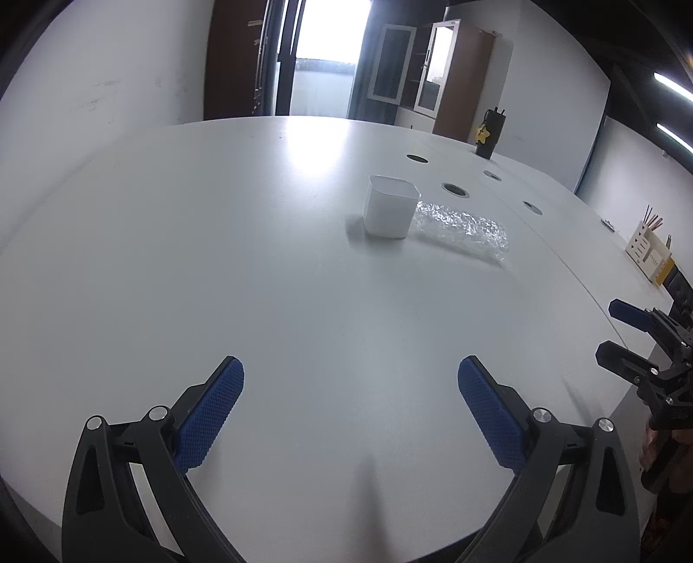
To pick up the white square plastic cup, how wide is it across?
about 2.3 inches
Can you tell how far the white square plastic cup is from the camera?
about 11.4 inches
